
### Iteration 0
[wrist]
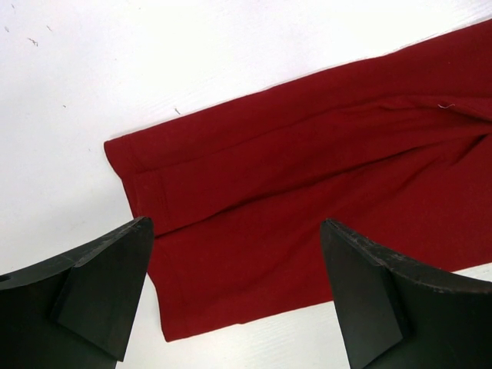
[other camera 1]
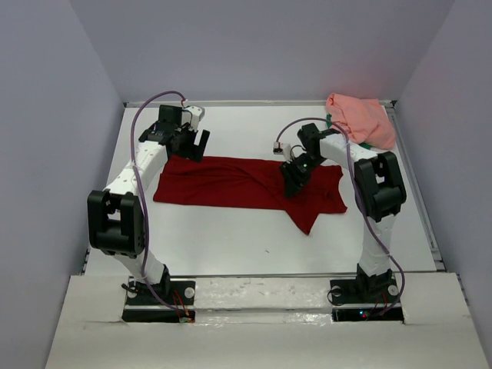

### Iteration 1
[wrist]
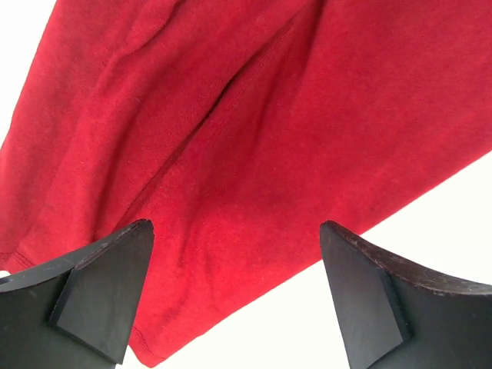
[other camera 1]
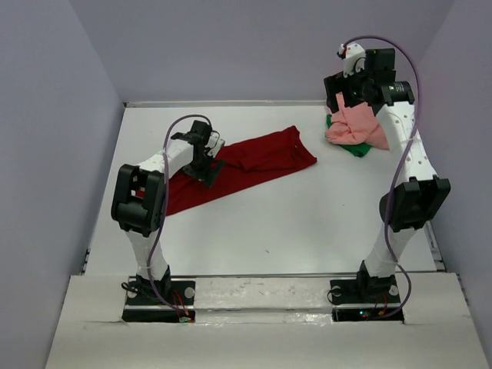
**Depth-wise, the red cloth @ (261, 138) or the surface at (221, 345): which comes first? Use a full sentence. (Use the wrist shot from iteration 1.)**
Comparing the red cloth @ (261, 138) with the surface at (221, 345), the nearer to the camera is the red cloth @ (261, 138).

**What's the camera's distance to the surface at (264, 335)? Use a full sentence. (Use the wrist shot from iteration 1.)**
The range from the camera to the surface at (264, 335) is 27.0 centimetres.

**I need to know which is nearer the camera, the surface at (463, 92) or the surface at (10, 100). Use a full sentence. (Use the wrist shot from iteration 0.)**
Of the two, the surface at (463, 92) and the surface at (10, 100), the one nearest the camera is the surface at (463, 92).

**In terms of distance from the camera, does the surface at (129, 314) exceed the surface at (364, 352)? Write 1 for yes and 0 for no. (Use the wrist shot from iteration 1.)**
1

